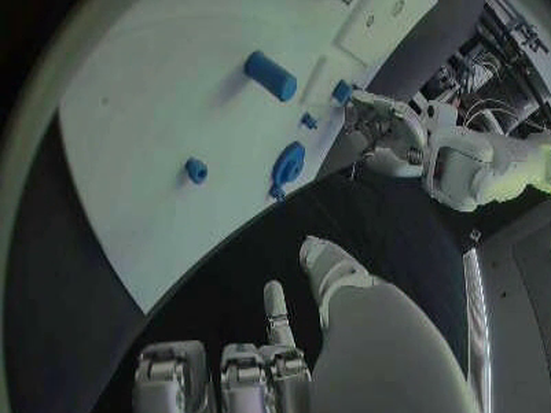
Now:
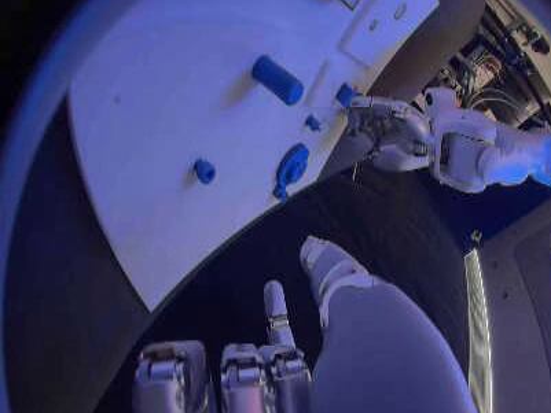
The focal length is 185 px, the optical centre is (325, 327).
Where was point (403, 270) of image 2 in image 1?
[402, 270]
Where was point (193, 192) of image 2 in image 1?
[185, 192]
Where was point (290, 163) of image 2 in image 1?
[286, 162]
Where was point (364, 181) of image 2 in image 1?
[364, 181]
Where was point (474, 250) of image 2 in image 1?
[473, 249]
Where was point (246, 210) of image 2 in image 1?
[242, 210]
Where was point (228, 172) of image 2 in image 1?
[222, 171]
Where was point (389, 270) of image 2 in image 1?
[388, 270]
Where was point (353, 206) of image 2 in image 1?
[352, 205]
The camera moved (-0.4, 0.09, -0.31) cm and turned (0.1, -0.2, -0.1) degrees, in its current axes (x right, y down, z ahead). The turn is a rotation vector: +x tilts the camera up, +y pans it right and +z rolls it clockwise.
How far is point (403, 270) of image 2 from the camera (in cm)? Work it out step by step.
Same point in image 1: (402, 270)
Lens distortion: too large to triangulate
Estimated depth ≈ 114.4 cm
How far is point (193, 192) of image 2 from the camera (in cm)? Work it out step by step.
Same point in image 1: (185, 192)
Lens distortion: too large to triangulate
Estimated depth ≈ 11.7 cm
